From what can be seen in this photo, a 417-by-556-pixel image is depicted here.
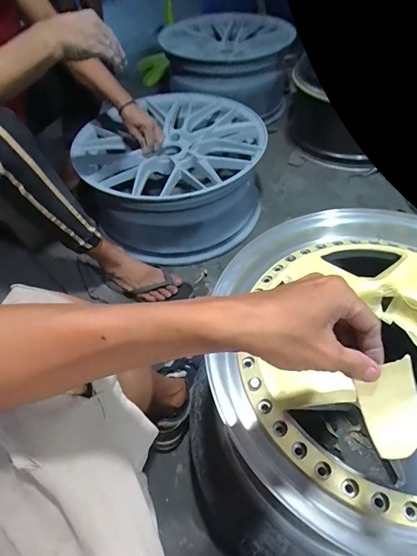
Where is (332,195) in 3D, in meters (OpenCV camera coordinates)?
(0.421, -0.279, 1.148)

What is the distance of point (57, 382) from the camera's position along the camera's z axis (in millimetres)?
235

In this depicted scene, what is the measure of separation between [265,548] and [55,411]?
1.236 ft

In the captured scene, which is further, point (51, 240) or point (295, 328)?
point (51, 240)

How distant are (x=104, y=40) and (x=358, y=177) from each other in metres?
0.920

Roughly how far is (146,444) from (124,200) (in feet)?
2.064

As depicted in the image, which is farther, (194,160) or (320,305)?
(194,160)

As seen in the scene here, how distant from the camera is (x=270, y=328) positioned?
22.7 cm

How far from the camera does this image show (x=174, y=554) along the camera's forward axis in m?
0.584

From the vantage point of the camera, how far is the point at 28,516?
259mm

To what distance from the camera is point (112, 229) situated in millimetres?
1099

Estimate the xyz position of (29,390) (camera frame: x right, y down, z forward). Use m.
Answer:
(-0.122, 0.077, 0.231)

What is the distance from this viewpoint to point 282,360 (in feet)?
0.781

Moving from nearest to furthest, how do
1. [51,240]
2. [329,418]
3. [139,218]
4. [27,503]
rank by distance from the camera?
[27,503] < [329,418] < [139,218] < [51,240]

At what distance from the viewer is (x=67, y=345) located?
0.225 metres

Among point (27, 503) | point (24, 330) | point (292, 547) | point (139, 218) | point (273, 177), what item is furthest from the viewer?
point (273, 177)

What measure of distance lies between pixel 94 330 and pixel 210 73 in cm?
132.0

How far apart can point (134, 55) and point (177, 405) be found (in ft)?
7.881

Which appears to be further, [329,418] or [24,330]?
[329,418]

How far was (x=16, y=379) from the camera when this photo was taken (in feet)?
0.727

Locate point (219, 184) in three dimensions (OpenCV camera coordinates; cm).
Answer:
(2.8, -23.2, 83.9)

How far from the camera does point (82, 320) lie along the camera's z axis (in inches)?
8.99

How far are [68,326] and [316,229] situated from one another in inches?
17.56
